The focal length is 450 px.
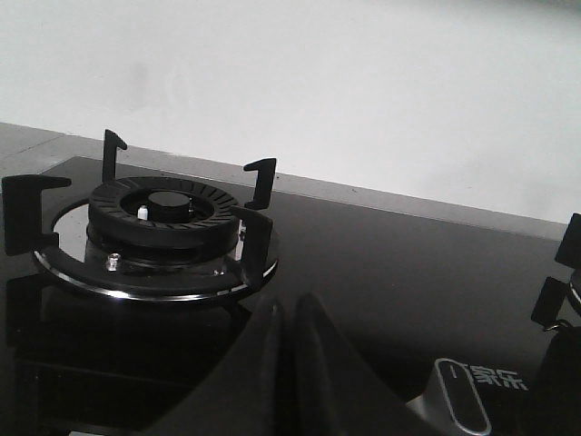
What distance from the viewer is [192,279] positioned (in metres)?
0.289

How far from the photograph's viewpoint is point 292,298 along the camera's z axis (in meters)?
0.309

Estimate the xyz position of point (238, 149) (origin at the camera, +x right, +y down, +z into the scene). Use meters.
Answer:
(-0.071, -0.068, 0.601)

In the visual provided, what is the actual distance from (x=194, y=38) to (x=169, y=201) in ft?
0.995

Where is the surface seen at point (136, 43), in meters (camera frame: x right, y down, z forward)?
(-0.191, -0.193, 0.557)

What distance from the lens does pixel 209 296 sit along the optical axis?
11.27 inches

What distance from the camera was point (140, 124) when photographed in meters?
0.592

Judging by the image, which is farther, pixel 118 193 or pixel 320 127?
pixel 320 127

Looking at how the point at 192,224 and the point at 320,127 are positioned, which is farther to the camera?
the point at 320,127

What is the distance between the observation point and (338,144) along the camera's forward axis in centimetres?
59.8

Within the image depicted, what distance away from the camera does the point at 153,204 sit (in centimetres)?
32.1

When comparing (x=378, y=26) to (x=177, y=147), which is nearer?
(x=378, y=26)

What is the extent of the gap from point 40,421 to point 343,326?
0.561ft

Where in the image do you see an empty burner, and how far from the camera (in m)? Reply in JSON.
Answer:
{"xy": [153, 227], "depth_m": 0.292}

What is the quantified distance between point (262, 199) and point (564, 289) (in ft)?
0.926

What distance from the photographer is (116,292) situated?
0.881 ft

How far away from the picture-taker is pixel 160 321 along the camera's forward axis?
260 millimetres

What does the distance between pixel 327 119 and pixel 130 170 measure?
0.830 feet
